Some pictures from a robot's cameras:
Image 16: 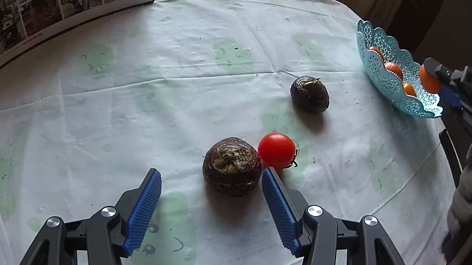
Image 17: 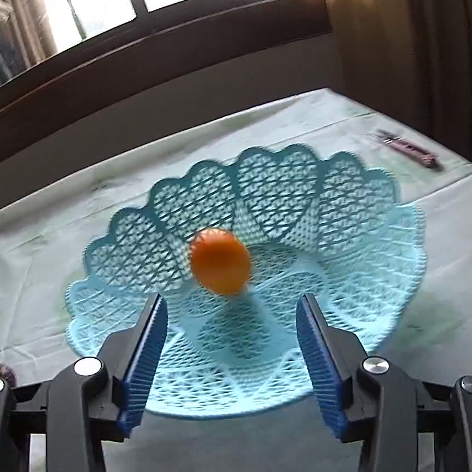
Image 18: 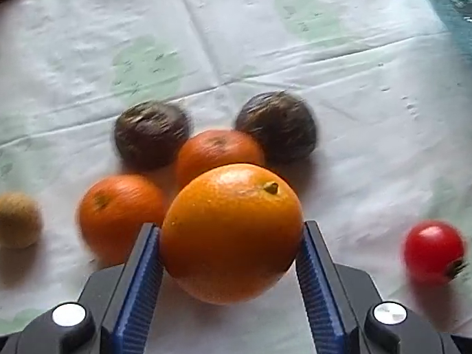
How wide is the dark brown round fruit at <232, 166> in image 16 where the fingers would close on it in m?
My estimate is 0.04 meters.
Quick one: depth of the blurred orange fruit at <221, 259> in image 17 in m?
About 0.21 meters.
